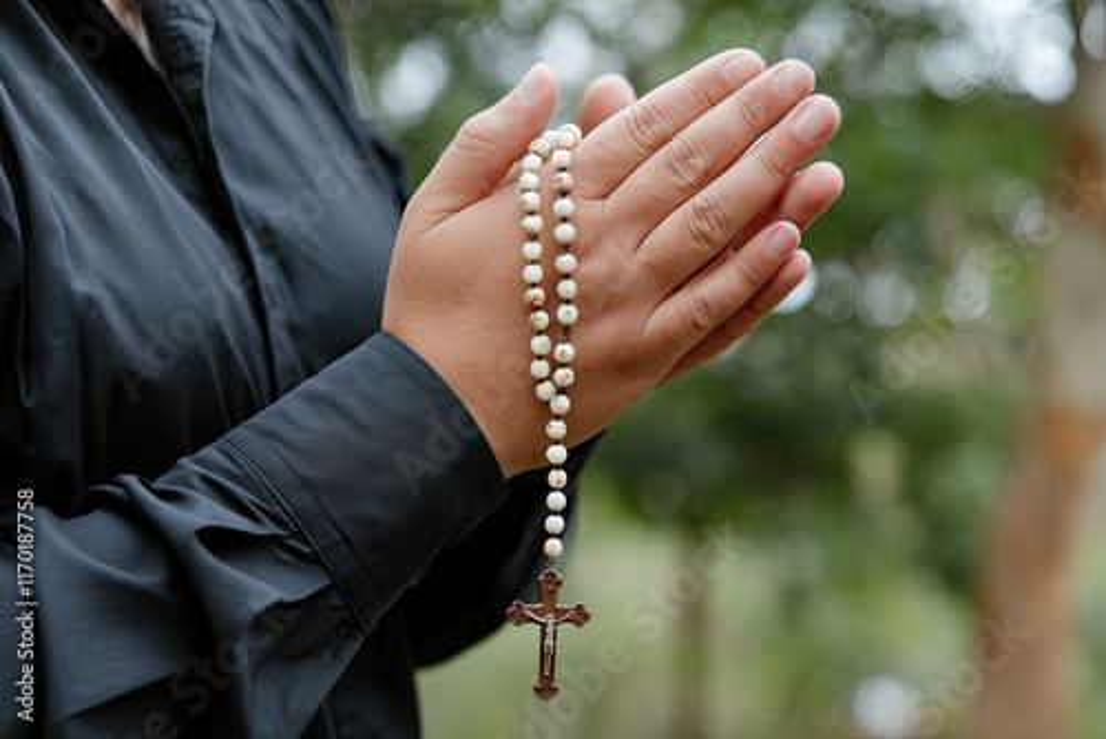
* **longest side of the crucifix pendant:** 0.05 meters.
* **the crucifix pendant distance from lens:** 0.62 meters.
* **the crucifix pendant width across:** 0.03 meters.
